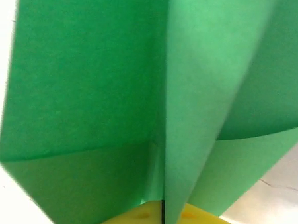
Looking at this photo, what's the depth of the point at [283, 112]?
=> Maybe 2.9 inches.
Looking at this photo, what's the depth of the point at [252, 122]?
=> Maybe 2.9 inches.
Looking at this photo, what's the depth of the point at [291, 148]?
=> Maybe 3.1 inches.
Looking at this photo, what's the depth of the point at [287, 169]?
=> Maybe 3.2 inches.
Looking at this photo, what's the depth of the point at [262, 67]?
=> Maybe 2.7 inches.
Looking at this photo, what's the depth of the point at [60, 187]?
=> Maybe 2.4 inches.
